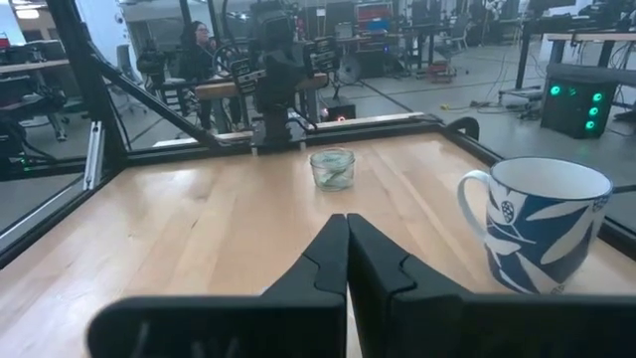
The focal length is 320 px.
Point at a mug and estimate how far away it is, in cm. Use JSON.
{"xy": [542, 240], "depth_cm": 25.3}
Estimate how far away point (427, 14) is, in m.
4.80
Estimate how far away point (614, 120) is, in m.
3.30
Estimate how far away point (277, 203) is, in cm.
50.0
